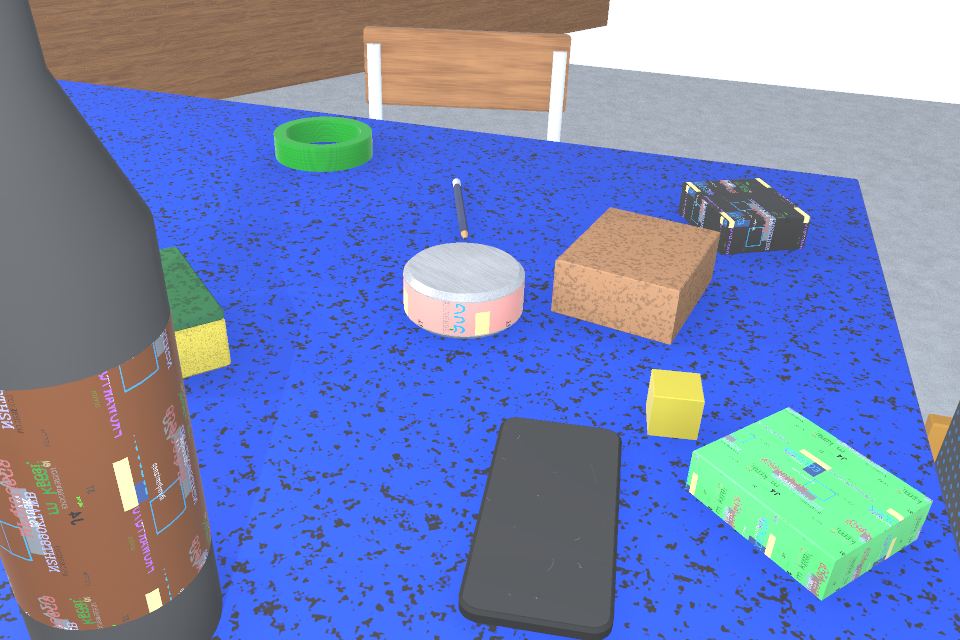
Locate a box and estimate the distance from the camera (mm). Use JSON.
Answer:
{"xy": [744, 215], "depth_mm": 693}

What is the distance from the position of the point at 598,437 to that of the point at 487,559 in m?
0.112

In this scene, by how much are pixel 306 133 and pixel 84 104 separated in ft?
0.982

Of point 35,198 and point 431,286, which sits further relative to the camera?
point 431,286

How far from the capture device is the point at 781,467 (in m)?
0.429

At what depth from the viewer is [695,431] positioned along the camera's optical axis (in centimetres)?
48.5

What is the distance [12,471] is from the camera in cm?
27.7

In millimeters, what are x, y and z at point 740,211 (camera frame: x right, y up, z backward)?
(216, 90, -700)

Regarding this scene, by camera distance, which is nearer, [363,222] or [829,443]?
[829,443]

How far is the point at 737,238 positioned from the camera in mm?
692

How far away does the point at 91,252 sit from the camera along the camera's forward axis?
0.832 feet

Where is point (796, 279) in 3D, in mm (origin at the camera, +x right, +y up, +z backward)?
(249, 32, -664)

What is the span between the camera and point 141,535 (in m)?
0.306

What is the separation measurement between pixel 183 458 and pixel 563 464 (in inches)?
8.24

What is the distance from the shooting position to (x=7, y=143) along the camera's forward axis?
0.783ft

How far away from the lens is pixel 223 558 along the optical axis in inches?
15.78

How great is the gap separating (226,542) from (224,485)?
0.136ft
